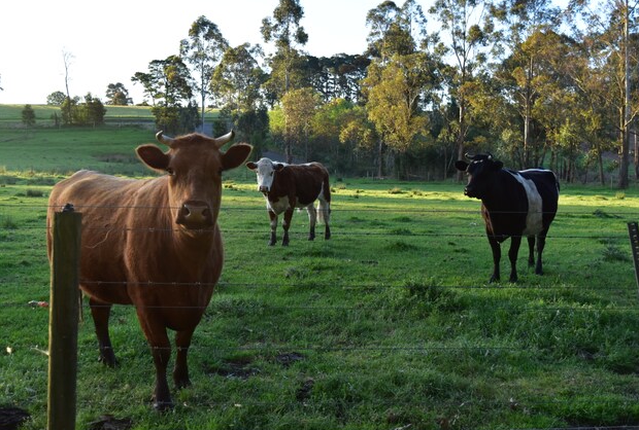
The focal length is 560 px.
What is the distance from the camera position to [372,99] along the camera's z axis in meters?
48.2

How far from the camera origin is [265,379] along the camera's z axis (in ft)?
17.4

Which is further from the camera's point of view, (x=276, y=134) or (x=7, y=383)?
(x=276, y=134)

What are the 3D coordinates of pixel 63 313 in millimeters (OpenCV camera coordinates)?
(-1440, 553, 3154)

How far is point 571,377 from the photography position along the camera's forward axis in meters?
5.58

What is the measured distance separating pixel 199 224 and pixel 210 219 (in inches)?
4.0

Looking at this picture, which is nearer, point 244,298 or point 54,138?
point 244,298

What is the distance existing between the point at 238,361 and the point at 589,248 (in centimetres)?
983

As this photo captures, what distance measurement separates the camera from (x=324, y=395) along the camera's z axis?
492cm

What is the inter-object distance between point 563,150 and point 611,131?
3922mm

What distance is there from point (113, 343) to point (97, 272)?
1.17 metres

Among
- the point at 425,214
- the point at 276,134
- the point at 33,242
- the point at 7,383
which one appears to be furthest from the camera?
the point at 276,134

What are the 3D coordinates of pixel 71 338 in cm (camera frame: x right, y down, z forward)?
(-140, 70, 318)

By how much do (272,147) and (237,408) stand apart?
58.6 m

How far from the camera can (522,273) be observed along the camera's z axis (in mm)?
10210

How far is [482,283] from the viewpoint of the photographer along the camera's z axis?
923cm

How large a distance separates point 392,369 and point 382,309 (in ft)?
6.30

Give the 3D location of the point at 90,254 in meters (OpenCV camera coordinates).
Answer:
(-2.19, 0.38, 5.35)

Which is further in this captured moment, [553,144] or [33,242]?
[553,144]

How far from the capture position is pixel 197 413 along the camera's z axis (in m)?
4.60

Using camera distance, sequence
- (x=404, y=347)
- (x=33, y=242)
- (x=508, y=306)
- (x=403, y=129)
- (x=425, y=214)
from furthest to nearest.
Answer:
(x=403, y=129) > (x=425, y=214) > (x=33, y=242) > (x=508, y=306) > (x=404, y=347)

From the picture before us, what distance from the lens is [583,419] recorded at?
15.5 ft

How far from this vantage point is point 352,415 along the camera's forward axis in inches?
183
